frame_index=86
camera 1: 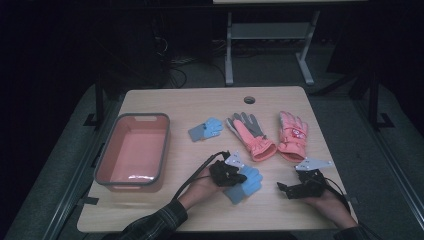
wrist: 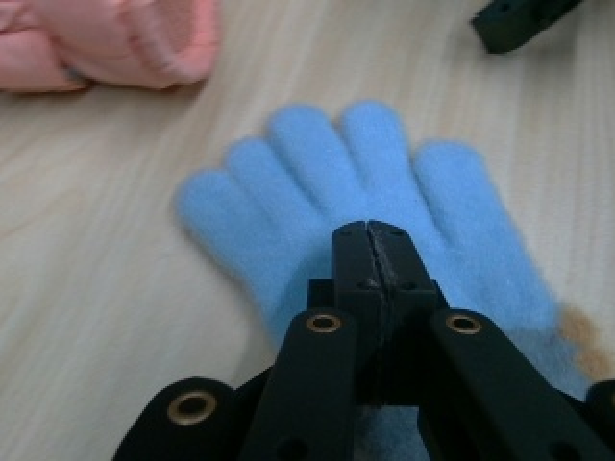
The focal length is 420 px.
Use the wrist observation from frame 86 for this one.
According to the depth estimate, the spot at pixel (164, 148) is 13.4 cm from the camera.
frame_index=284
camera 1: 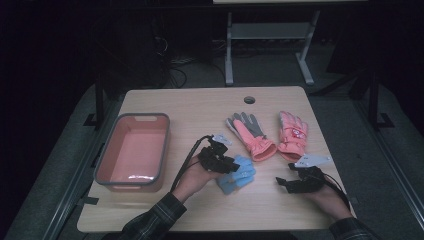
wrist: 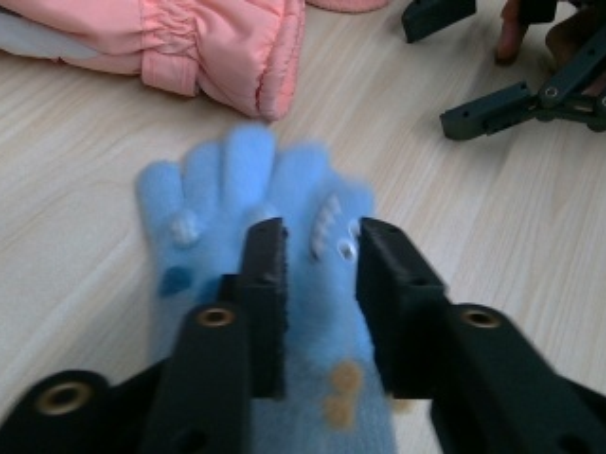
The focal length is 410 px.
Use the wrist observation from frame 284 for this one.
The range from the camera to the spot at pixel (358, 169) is 19.7 cm.
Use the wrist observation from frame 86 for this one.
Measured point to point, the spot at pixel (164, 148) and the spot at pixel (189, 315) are 5.6 cm apart.
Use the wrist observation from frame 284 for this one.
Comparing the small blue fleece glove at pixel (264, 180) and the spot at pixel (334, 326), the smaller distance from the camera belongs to the spot at pixel (334, 326).
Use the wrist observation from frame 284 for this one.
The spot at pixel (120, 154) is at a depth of 16.5 cm.
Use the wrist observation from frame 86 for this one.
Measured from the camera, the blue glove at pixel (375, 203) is 10.9 cm away.
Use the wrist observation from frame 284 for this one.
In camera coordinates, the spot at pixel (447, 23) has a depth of 24.3 cm.
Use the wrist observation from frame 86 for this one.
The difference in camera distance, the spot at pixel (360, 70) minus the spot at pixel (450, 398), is 9.0 cm.
